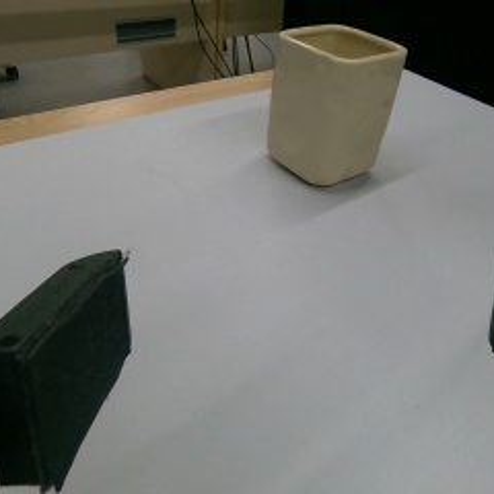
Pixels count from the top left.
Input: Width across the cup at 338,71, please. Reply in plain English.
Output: Probably around 0.095 m.
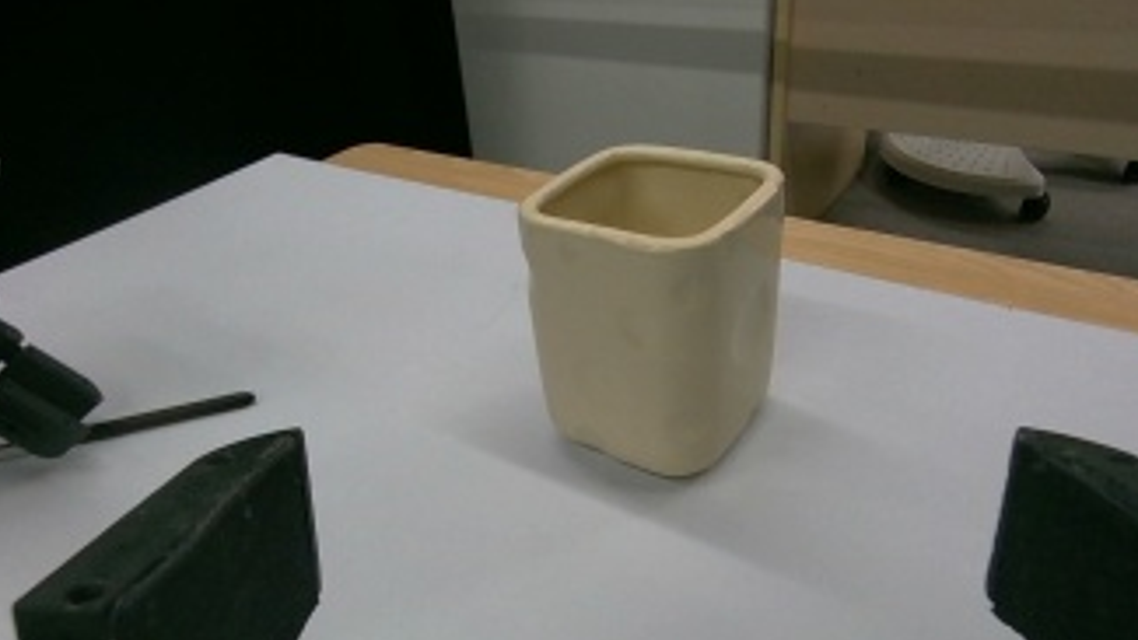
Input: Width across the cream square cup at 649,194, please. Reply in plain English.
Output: Probably around 0.097 m.
